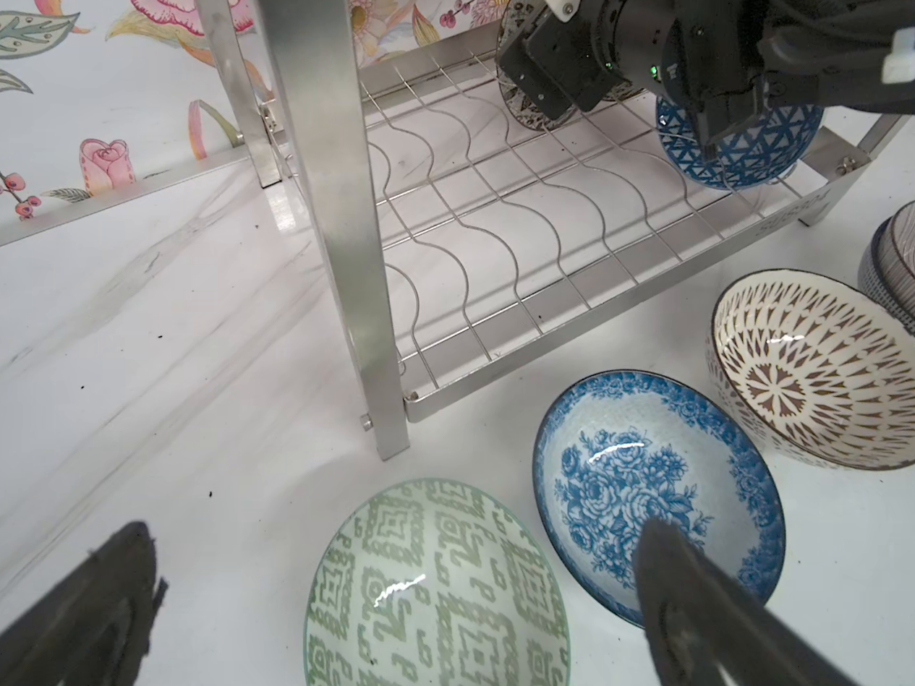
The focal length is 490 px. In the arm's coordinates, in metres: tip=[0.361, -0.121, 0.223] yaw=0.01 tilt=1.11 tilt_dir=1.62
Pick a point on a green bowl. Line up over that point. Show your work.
Green bowl: at (437, 601)
Spot straight below the gripper: (420, 623)
Offset right in the picture ≈ 0.010 m
Offset up in the picture ≈ 0.009 m
Picture right, in the arm's axes = (cos(yaw), sin(yaw)) = (cos(0.01), sin(0.01)) = (1.000, 0.010)
Picture up, in the arm's axes = (-sin(yaw), cos(yaw)) = (-0.010, 1.000)
Move = offset right * picture right + offset up * picture up = 0.010 * (1.000, 0.010) + 0.009 * (-0.010, 1.000) = (0.010, 0.009) m
Target = tip + move = (0.361, -0.121) + (0.010, 0.009) = (0.371, -0.112) m
Distance to move = sqrt(0.010^2 + 0.009^2) = 0.013 m
Lined up already (within 0.02 m)? 0.013 < 0.02, so yes
